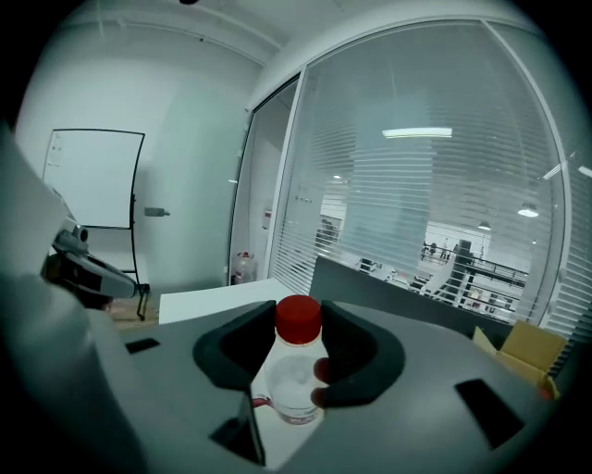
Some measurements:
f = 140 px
- Find which of the cap at [299, 318] and the surface at [351, 202] lies farther from the camera.
- the surface at [351, 202]
- Find which of the surface at [318, 134] and the surface at [244, 167] lies farther from the camera.
- the surface at [244, 167]
- Find which of the surface at [320, 112] and the surface at [221, 271] lies farther from the camera.
- the surface at [221, 271]
- Estimate how far from the lens the surface at [215, 264] is.
- 58.2 in
- What is the direct line distance between the surface at [221, 271] and the cap at [299, 318]?
- 69.8 in
- Estimate how far from the lens the surface at [240, 188] is.
- 62.2 in
